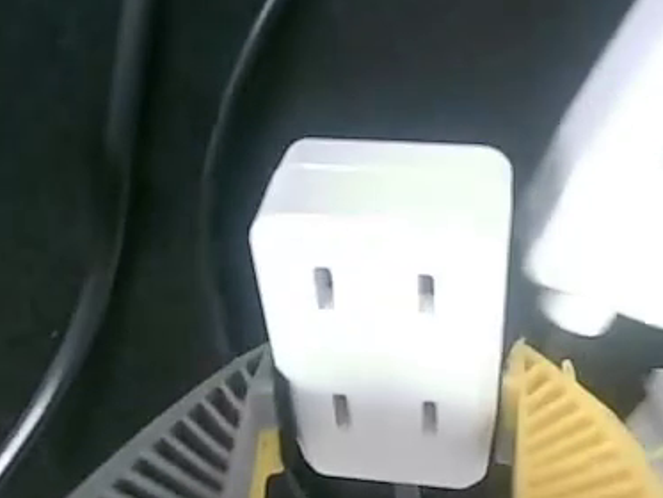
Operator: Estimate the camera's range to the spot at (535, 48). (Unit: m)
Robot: Looks like 0.111 m.
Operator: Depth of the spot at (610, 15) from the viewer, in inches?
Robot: 4.2 in or so.
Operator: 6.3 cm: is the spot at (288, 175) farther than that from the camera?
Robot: yes
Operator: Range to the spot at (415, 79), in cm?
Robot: Estimated at 11.7 cm.
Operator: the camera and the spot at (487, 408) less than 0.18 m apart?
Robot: yes
